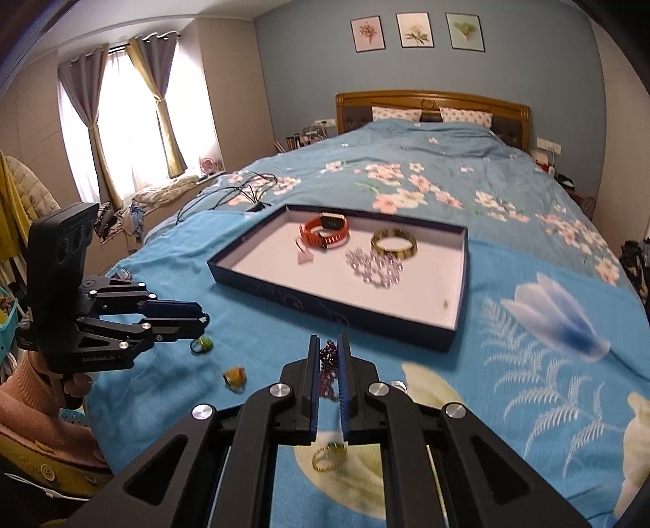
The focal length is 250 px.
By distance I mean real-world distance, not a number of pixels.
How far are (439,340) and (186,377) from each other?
0.23 m

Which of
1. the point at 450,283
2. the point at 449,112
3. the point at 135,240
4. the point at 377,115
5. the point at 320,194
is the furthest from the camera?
the point at 377,115

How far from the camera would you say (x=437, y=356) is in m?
0.19

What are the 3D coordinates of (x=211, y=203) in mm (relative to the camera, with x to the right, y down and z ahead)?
(-459, -311, 886)

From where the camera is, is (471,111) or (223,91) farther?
(223,91)

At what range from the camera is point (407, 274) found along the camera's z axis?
277 mm

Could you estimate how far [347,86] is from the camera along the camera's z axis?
73.76 inches

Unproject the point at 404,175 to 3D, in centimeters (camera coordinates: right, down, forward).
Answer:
(26.4, -35.8, 76.3)

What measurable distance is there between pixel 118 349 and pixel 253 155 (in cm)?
289.1

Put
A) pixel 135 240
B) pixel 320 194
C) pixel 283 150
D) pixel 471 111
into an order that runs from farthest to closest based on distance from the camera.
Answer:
pixel 283 150 → pixel 135 240 → pixel 471 111 → pixel 320 194

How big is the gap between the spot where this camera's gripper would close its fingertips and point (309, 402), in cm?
5.6

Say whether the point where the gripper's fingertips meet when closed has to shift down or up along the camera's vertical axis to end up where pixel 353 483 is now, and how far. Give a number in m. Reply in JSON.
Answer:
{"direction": "down", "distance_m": 0.094}

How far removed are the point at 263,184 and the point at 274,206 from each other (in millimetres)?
421

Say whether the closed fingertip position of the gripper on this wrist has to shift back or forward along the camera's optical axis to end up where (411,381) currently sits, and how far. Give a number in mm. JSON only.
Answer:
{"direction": "forward", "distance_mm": 47}

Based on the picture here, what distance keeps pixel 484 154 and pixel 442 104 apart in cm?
73.6

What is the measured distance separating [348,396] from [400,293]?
0.646ft

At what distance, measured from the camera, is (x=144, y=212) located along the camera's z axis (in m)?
1.68

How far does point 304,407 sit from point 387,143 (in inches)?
53.37

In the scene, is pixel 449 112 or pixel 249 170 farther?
pixel 449 112

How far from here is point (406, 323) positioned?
0.626 ft

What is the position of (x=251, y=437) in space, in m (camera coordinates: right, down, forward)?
(-0.019, 0.040, 0.053)

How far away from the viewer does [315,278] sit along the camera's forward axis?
0.29 metres

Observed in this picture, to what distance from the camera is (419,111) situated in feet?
5.31

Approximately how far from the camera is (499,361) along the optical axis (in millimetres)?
171

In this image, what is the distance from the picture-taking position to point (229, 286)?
303 millimetres

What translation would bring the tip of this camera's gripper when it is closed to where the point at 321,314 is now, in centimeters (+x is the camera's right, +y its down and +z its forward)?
(-0.6, -0.5, 10.9)

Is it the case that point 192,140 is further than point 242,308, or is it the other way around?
point 192,140
